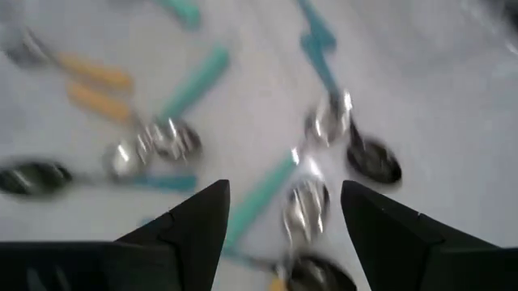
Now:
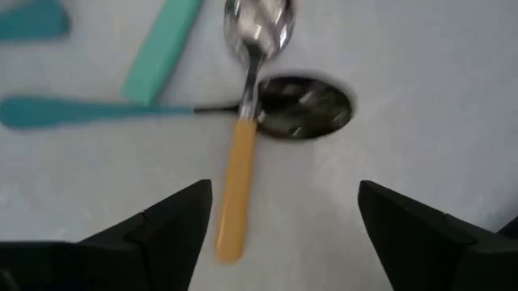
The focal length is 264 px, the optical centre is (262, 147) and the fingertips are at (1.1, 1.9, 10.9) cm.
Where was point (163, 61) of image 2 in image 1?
[241, 221]
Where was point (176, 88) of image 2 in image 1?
[245, 239]
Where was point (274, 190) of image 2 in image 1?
out of view
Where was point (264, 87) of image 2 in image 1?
[299, 262]
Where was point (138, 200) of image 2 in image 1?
out of view
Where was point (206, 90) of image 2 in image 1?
[260, 247]
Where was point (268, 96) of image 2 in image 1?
[296, 269]
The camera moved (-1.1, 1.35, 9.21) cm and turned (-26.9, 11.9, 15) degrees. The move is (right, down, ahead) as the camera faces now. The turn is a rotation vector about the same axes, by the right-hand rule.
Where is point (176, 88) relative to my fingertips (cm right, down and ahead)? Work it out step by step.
In image 1: (245, 239)
Lens distortion: small
Without the rotation = (245, 239) rotated by (26.9, -11.9, -15) degrees = (198, 122)
Shift in y = 122 − 88 = 34 px
Pixels from centre = 122 − 147 = -25 px
Depth = (focal length × move down − pixels from centre × move ahead) ÷ shift = (264 × 1.35 − (-25) × 9.21) ÷ 34 = (356.4 − (-230.25)) ÷ 34 = 586.65 ÷ 34 = 17.3 cm
Right of the camera = (x − centre x) × depth ÷ focal length = (176 − 262) × 17.3 ÷ 264 = -5.6 cm
Down from the camera = (y − centre y) × depth ÷ focal length = (88 − 147) × 17.3 ÷ 264 = -3.9 cm
Offset = (right, down, depth) − fingertips = (-5.6, -3.9, 17.3) − (1.1, 1.9, 10.9) = (-6.7, -5.8, 6.4) cm
If I closed now, would that point be between the fingertips? no
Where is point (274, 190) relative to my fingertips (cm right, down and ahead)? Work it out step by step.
In image 1: out of view, so can't triangulate
Estimated depth ≈ 18.1 cm
Right of the camera = (x − centre x) × depth ÷ focal length = (274 − 262) × 18.1 ÷ 264 = 0.8 cm
Down from the camera = (y − centre y) × depth ÷ focal length = (190 − 147) × 18.1 ÷ 264 = 2.9 cm
Offset = (right, down, depth) − fingertips = (0.8, 2.9, 18.1) − (1.1, 1.9, 10.9) = (-0.3, 1.0, 7.2) cm
If I closed now, would that point be between the fingertips? no
